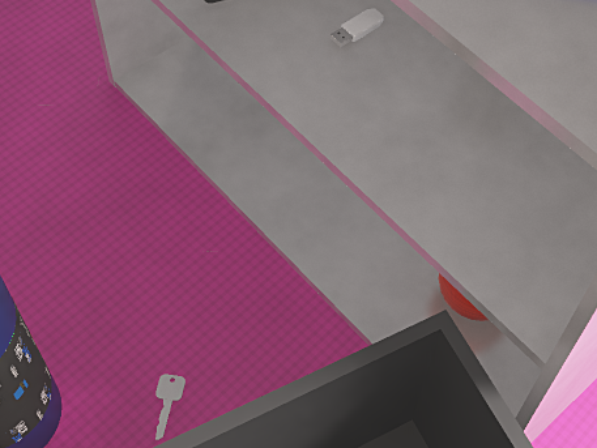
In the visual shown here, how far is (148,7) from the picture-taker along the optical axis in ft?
2.945

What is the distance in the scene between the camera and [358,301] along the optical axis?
2.675 ft

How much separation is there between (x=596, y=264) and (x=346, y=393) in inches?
7.28

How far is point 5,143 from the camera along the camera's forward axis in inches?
35.77

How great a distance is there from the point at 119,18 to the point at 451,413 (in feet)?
1.534

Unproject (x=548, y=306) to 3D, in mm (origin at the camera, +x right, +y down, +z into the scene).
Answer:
(158, 52, 600)

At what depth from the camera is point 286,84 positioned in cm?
69.2

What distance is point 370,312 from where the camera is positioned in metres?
0.810

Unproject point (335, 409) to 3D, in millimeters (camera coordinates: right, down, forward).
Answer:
(25, 125, 654)

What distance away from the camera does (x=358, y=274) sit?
32.62 inches

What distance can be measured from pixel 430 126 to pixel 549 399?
0.204 m

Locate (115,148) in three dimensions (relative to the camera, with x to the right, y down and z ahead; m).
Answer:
(-0.169, -0.070, 0.907)

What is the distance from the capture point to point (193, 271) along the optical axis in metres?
0.840

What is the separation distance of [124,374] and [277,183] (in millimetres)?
216

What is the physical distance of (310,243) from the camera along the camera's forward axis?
84.4 cm

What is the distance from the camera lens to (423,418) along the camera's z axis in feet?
2.417
